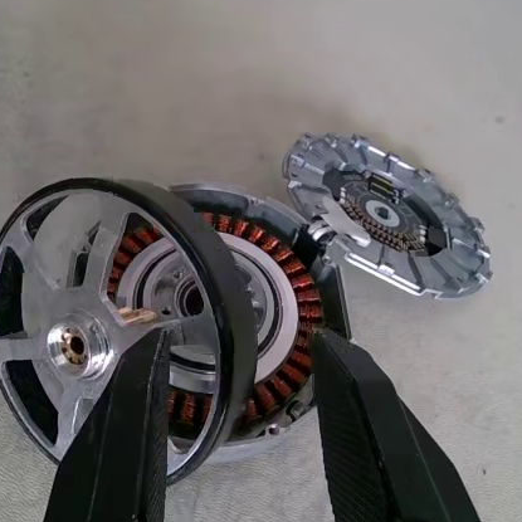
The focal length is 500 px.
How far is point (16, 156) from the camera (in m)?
0.21
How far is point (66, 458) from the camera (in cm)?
6.6
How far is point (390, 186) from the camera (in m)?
0.22
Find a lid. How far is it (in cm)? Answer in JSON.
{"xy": [383, 215], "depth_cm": 20.3}
